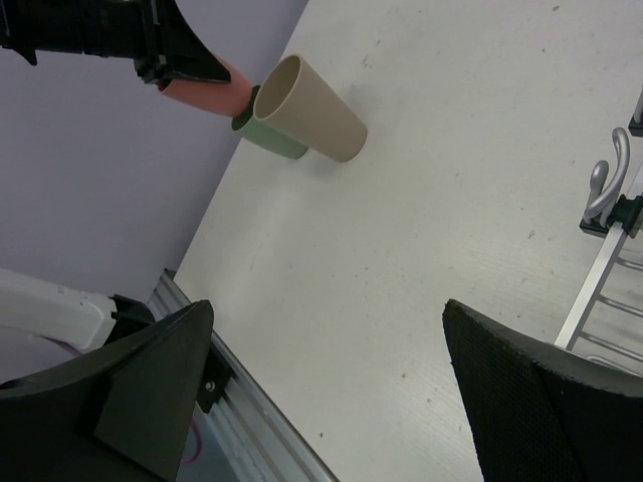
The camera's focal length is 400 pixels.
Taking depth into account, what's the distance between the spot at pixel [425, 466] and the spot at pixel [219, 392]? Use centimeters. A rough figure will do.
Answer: 32 centimeters.
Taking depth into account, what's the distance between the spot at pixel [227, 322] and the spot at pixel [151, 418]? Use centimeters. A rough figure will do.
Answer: 51 centimeters.
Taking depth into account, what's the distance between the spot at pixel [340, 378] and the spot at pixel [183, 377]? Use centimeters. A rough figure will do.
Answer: 30 centimeters.
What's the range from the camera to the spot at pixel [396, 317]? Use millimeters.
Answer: 376 millimeters.
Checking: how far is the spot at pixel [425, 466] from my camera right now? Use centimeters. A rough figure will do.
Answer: 31 centimeters.
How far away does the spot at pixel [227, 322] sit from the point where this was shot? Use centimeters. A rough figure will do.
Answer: 59 centimeters.
